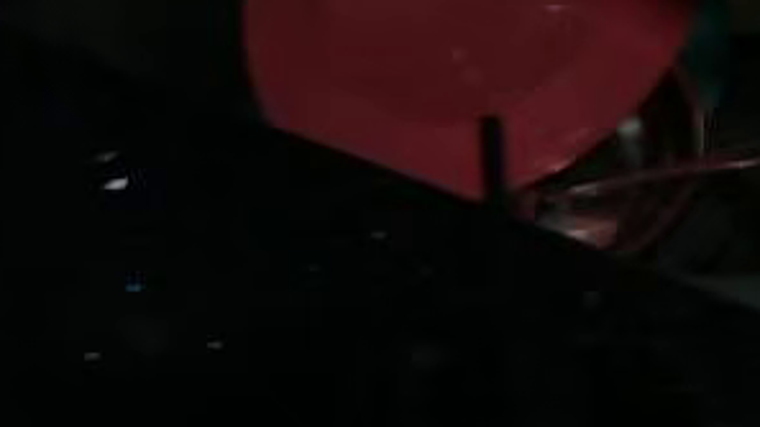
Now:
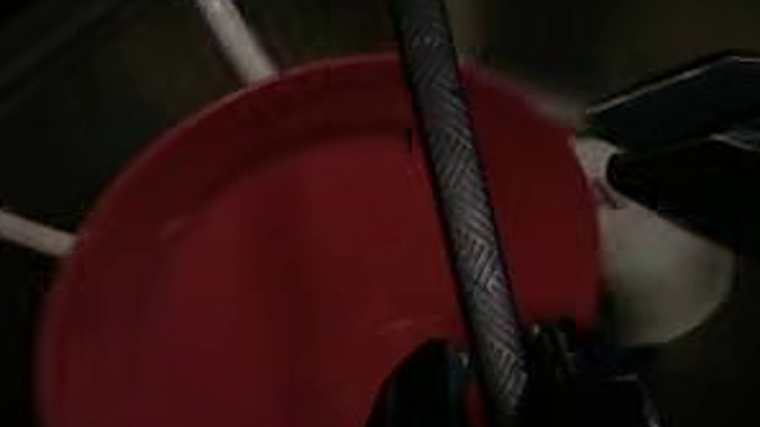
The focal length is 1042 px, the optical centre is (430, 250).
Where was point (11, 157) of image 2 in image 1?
out of view
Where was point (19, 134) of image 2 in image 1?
out of view
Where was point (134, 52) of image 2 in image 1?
out of view
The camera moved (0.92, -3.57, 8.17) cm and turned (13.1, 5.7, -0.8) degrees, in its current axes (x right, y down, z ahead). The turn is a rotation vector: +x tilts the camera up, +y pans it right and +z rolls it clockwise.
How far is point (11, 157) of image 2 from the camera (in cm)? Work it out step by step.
In image 1: out of view, so can't triangulate
Depth by eye ≈ 39.9 cm
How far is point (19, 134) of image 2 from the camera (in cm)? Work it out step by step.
In image 1: out of view, so can't triangulate
Depth by eye ≈ 40.2 cm
